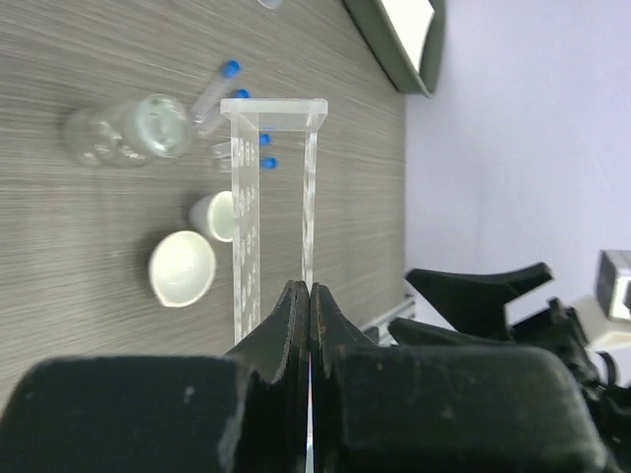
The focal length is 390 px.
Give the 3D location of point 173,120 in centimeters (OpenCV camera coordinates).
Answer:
(-9.0, -7.4, 24.2)

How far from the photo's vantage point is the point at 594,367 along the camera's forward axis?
0.247 meters

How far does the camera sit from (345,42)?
590 mm

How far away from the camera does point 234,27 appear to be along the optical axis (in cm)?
40.0

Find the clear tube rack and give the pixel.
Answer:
(246, 197)

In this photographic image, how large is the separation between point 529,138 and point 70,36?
0.742 m

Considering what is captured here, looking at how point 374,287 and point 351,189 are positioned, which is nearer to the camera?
point 351,189

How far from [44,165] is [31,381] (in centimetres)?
28.6

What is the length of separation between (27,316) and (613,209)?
32.79 inches

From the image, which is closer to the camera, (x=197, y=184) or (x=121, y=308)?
(x=121, y=308)

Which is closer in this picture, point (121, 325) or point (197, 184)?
point (121, 325)

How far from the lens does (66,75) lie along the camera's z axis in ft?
0.884

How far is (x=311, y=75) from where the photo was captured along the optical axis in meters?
0.518

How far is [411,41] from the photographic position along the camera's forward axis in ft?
2.421

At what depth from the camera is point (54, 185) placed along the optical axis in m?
0.266

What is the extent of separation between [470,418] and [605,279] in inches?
12.18

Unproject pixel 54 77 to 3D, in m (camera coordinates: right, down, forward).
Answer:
(-0.180, -0.111, 0.264)

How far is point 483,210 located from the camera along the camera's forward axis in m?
0.787
